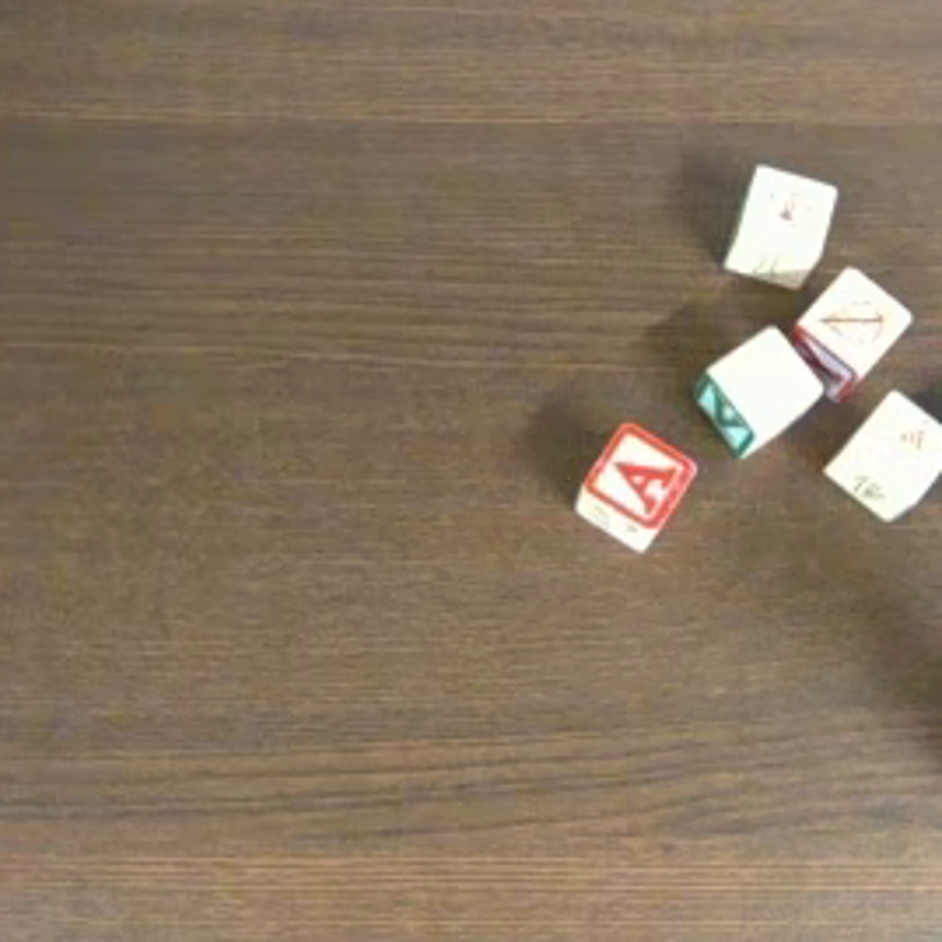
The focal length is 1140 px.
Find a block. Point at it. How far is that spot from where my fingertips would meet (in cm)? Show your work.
Where the fingertips would meet: pixel (506, 934), depth ≈ 9.5 cm
Block: pixel (782, 229), depth ≈ 40.9 cm
Ahead = object depth - fingertip depth = 40.9 - 9.5 = 31.4 cm
Right of the fingertips ≈ 9.6 cm
Down from the fingertips ≈ -14.3 cm
Straight-line distance = sqrt(ahead^2 + right^2 + down^2) = sqrt(31.4^2 + 9.6^2 + (-14.3)^2) = 35.8 cm
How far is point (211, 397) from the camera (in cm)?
42.2
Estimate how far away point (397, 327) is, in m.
0.43
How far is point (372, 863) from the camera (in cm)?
38.5
